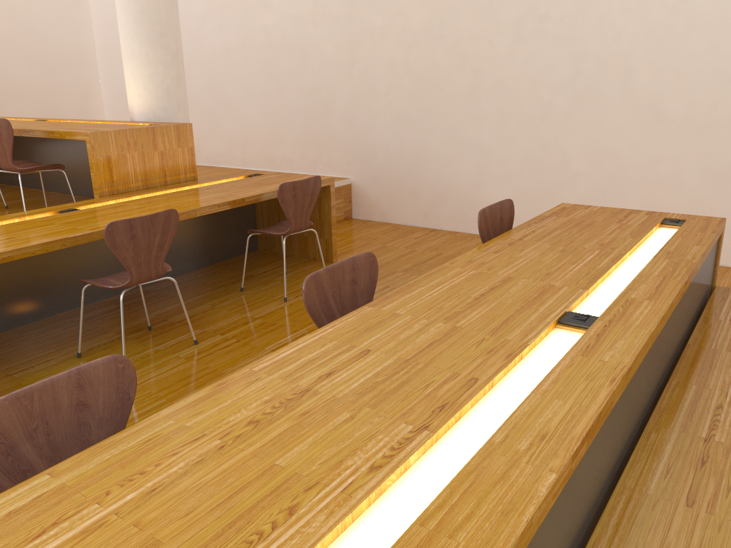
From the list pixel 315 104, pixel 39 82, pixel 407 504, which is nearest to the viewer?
pixel 407 504

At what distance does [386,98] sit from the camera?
5379mm

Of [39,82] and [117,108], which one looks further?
[117,108]

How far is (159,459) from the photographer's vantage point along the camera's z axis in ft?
3.75

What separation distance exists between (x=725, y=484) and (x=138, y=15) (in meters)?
4.38

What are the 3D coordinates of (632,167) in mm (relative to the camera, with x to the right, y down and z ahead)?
(1856, -743, 4408)

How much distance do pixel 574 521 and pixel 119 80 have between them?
24.3 ft

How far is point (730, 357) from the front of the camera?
2213mm

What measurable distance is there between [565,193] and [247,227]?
239 centimetres

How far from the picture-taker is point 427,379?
1.42 metres

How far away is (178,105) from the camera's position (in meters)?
4.64

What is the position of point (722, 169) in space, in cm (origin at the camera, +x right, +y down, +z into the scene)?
(231, -68, 410)

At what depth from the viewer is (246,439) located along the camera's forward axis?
120 centimetres

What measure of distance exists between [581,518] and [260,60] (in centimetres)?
557

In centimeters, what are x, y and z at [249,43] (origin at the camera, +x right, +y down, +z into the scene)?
(-111, -221, 608)

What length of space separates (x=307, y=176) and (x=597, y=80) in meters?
2.12

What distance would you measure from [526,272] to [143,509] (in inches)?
60.0

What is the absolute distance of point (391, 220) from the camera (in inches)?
223

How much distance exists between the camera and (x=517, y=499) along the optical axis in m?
1.01

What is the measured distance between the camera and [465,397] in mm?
1337

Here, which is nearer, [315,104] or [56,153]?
[56,153]

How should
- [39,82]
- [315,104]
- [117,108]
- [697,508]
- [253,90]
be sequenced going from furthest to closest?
[117,108] → [39,82] → [253,90] → [315,104] → [697,508]

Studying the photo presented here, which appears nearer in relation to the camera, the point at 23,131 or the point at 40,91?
the point at 23,131
